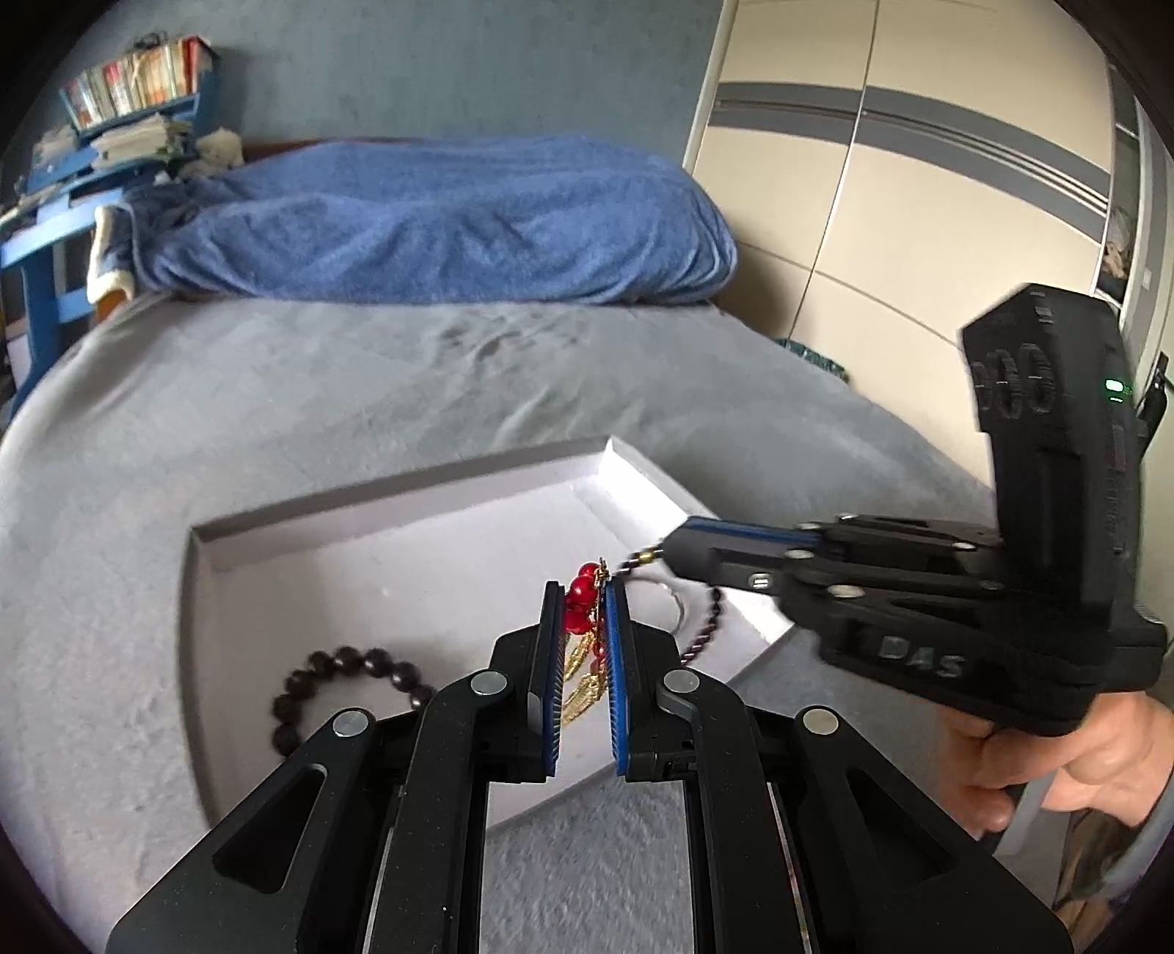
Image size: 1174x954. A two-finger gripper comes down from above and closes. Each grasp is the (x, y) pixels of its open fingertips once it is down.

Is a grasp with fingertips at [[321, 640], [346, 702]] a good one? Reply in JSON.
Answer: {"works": true}

